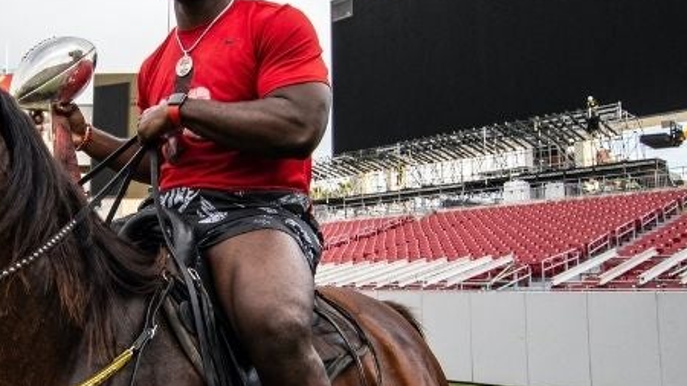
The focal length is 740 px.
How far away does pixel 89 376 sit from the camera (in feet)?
5.27

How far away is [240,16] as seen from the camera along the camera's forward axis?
83.8 inches

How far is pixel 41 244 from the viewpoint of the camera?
1607mm

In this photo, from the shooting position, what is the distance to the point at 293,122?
182 centimetres

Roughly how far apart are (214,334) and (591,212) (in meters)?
19.9

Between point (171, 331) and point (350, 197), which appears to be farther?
point (350, 197)

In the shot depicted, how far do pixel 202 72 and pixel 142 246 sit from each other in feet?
1.74

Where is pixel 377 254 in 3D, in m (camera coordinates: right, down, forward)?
(0.89, 1.74, 21.63)

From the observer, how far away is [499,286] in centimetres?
1534

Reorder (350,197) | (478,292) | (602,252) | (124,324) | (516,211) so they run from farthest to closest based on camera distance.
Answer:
(350,197)
(516,211)
(602,252)
(478,292)
(124,324)

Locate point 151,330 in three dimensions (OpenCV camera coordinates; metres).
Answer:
(-0.47, 0.33, 1.76)

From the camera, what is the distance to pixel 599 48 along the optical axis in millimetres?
20133

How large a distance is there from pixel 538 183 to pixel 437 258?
305 inches

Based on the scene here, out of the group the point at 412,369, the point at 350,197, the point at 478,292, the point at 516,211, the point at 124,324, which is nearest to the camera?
the point at 124,324

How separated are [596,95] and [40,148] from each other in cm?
1997

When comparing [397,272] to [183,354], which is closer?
[183,354]

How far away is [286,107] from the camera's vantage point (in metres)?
1.82

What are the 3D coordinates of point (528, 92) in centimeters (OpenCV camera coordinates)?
(503, -282, 2117)

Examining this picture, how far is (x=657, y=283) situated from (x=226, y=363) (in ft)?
42.5

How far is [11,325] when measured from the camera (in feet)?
4.98

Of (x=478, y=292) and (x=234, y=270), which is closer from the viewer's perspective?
(x=234, y=270)

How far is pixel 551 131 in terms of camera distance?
23.9 meters

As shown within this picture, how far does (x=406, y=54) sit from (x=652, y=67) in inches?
296
